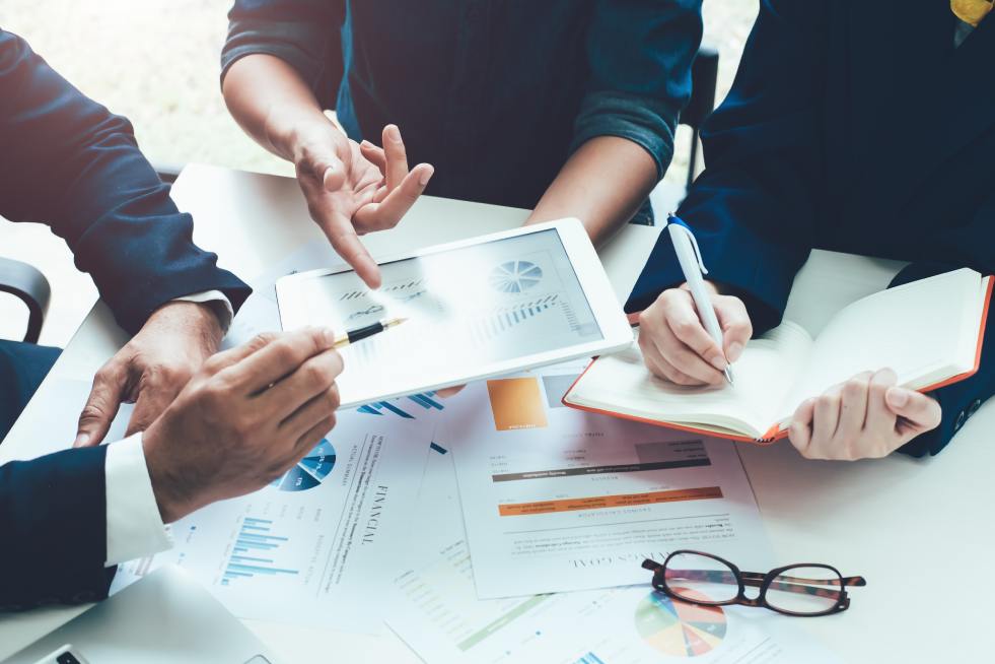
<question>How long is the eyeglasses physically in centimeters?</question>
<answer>About 14.1 cm.</answer>
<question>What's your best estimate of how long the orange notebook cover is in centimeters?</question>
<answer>About 27.7 cm.</answer>
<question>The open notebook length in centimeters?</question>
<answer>About 29.9 cm.</answer>
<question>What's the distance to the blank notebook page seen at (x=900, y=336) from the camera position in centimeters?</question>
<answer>About 82.9 cm.</answer>
